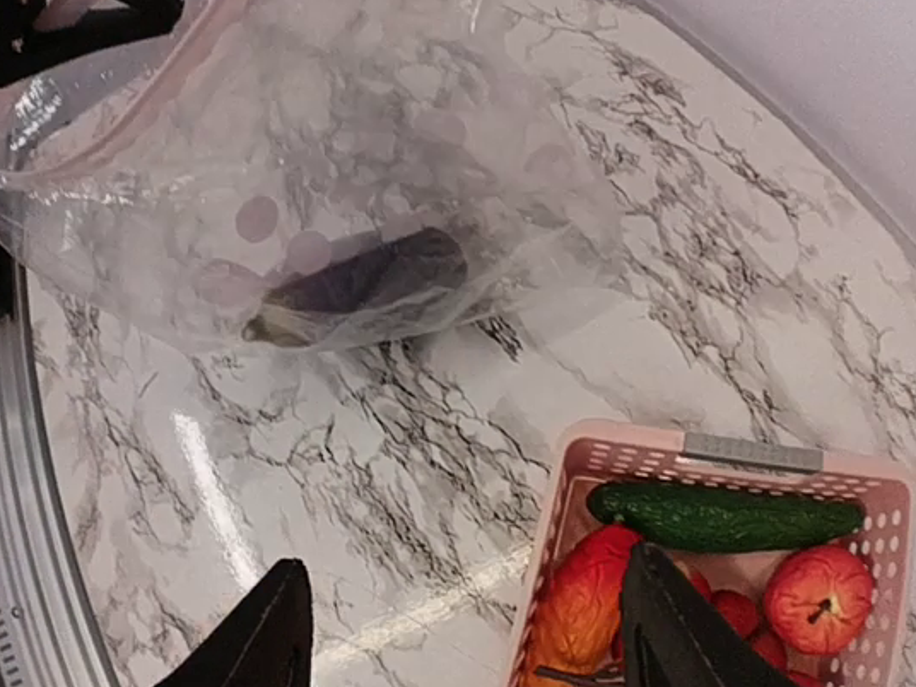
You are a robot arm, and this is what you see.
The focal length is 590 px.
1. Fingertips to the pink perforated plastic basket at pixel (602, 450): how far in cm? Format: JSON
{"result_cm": 22.4}
